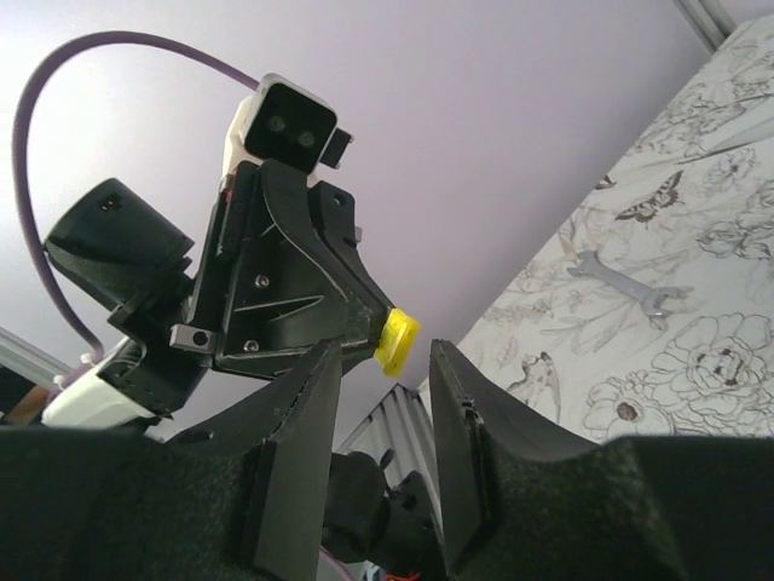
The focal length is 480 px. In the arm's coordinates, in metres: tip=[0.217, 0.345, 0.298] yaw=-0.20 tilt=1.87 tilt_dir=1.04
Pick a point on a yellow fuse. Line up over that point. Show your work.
Yellow fuse: at (402, 329)
Going straight down, the gripper lands at: (377, 354)
Gap right in the picture ≈ 0.012 m
Gap up in the picture ≈ -0.002 m
Picture right, in the arm's axes = (cos(yaw), sin(yaw)) = (cos(-0.20), sin(-0.20)) = (0.980, -0.199)
Picture up, in the arm's axes = (-sin(yaw), cos(yaw)) = (0.199, 0.980)
Move = gap right × picture right + gap up × picture up = 0.012 × (0.980, -0.199) + (-0.002) × (0.199, 0.980) = (0.011, -0.004) m
Target = tip + move = (0.217, 0.345) + (0.011, -0.004) = (0.228, 0.341) m
Length of the move = √(0.011² + (-0.004)²) = 0.012 m
Already lined up (within 0.02 m)? 0.012 < 0.02, so yes
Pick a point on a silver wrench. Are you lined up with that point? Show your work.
Silver wrench: at (651, 297)
Going straight down, the gripper lands at: (377, 354)
Gap right in the picture ≈ 0.090 m
Gap up in the picture ≈ 0.308 m
Picture right, in the arm's axes = (cos(yaw), sin(yaw)) = (cos(-0.20), sin(-0.20)) = (0.980, -0.199)
Picture up, in the arm's axes = (-sin(yaw), cos(yaw)) = (0.199, 0.980)
Move = gap right × picture right + gap up × picture up = 0.090 × (0.980, -0.199) + 0.308 × (0.199, 0.980) = (0.149, 0.284) m
Target = tip + move = (0.217, 0.345) + (0.149, 0.284) = (0.366, 0.629) m
Length of the move = √(0.149² + 0.284²) = 0.321 m
Lined up (within 0.02 m)? 0.321 ≥ 0.02, so no
